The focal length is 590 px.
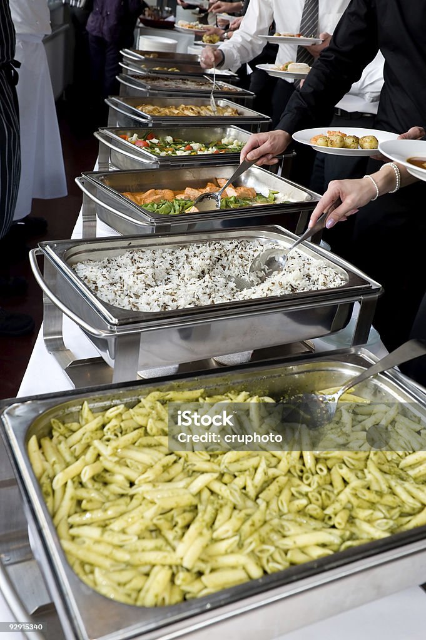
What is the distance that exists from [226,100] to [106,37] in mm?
3189

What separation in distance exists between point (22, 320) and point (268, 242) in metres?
1.42

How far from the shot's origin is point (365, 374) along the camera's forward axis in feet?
3.34

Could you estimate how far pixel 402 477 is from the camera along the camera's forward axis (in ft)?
2.94

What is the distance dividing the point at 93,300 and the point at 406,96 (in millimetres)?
1355

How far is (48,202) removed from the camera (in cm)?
391

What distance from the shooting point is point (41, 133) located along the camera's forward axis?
3504 mm

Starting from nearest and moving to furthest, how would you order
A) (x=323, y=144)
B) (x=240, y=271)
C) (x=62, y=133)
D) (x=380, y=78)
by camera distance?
(x=240, y=271)
(x=323, y=144)
(x=380, y=78)
(x=62, y=133)

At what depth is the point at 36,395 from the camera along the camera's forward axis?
2.86 ft

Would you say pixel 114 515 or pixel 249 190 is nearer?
pixel 114 515

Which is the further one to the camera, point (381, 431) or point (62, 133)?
point (62, 133)

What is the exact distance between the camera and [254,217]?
168 centimetres

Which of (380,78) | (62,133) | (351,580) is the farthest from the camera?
(62,133)

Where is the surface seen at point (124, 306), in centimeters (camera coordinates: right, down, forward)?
(-17, -3, 112)

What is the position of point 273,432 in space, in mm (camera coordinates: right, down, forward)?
(95, 178, 938)

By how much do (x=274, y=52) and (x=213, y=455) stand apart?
353 cm

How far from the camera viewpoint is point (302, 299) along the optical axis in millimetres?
1190

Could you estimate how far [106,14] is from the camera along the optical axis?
215 inches

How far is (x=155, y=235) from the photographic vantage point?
4.52 ft

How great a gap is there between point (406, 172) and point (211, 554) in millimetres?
1164

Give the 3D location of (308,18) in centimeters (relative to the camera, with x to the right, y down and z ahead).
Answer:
(48, -152, 297)

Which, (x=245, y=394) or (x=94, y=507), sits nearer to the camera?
(x=94, y=507)

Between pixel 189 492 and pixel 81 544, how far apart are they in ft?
0.52
